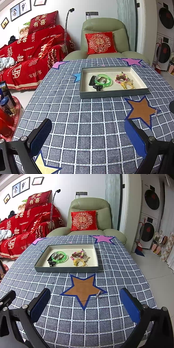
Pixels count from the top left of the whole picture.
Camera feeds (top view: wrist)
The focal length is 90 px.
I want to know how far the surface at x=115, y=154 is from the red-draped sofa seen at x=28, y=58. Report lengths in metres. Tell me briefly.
2.00 m or so.
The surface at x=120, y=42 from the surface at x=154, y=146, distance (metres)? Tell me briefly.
Best guess: 1.46 m.
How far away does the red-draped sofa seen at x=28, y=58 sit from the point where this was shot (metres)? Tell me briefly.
Estimated at 1.51 m.
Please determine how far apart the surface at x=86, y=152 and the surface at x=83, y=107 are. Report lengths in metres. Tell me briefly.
0.16 m
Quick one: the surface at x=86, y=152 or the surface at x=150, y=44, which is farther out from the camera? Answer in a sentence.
That's the surface at x=150, y=44.
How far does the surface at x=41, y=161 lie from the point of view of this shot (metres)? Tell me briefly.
Roughly 0.16 m from the viewpoint.
